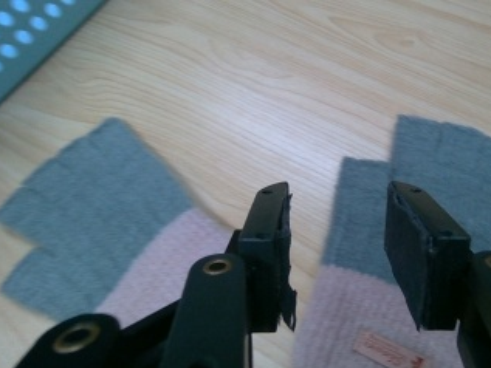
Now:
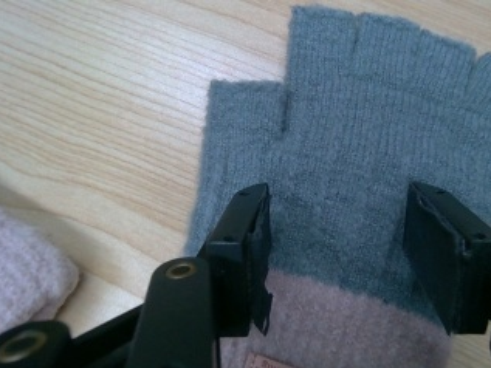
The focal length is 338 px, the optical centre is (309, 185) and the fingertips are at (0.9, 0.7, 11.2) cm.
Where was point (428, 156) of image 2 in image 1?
[486, 220]
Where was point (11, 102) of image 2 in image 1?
[215, 157]
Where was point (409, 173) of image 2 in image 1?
[472, 229]
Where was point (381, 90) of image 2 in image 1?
[455, 173]
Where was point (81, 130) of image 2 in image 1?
[254, 178]
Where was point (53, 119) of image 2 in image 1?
[238, 169]
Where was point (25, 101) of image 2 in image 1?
[223, 157]
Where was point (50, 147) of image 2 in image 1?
[235, 187]
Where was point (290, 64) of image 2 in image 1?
[395, 151]
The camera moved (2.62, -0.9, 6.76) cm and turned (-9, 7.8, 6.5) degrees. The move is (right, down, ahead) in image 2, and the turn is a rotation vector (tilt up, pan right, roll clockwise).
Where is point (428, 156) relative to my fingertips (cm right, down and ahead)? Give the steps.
In image 1: (486, 220)
Lens distortion: small
With the camera's turn undone = (486, 220) rotated by (9, -7.8, -6.5) degrees = (431, 150)
Disparity in y = 150 - 156 = -6 px, too small to triangulate
Estimated depth ≈ 11.1 cm
Right of the camera = (x - centre x) · depth / focal length = (428 - 309) · 11.1 / 338 = 3.9 cm
Down from the camera = (y - centre y) · depth / focal length = (156 - 185) · 11.1 / 338 = -1.0 cm
From the fingertips = (right, down, depth) - fingertips = (3.9, -1.0, 11.1) - (0.9, 0.7, 11.2) = (3.0, -1.7, -0.1) cm
Between the fingers? maybe
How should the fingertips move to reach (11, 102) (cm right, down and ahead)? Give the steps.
In image 1: (215, 157)
Lens distortion: small
With the camera's turn undone = (215, 157) rotated by (9, -7.8, -6.5) degrees = (154, 114)
Disparity in x = 154 - 11 = 143 px
Pixels from centre = 154 - 309 = -155 px
Depth = (focal length · move right - pixels from centre · move ahead) / disparity = (338 · 2.62 - (-155) · 6.76) / 143 = (885.56 - (-1047.8)) / 143 = 1933.36 / 143 = 13.5 cm
Right of the camera = (x - centre x) · depth / focal length = (11 - 309) · 13.5 / 338 = -11.9 cm
Down from the camera = (y - centre y) · depth / focal length = (102 - 185) · 13.5 / 338 = -3.3 cm
From the fingertips = (right, down, depth) - fingertips = (-11.9, -3.3, 13.5) - (0.9, 0.7, 11.2) = (-12.8, -4.0, 2.3) cm
Between the fingers? no
